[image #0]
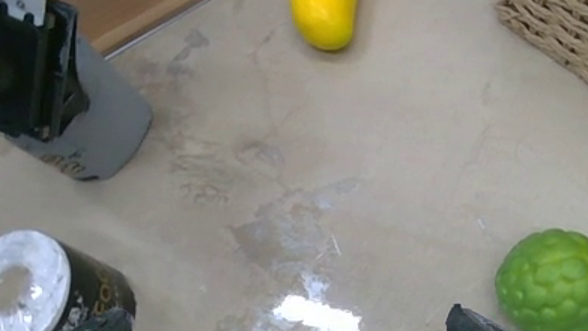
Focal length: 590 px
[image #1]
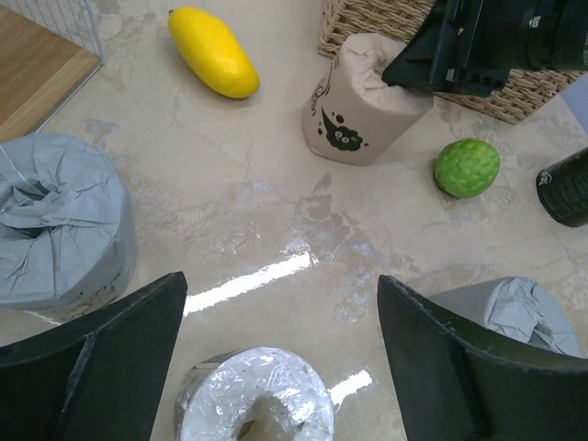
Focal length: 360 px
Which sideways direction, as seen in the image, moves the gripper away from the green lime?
Left
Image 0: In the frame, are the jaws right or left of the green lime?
Left
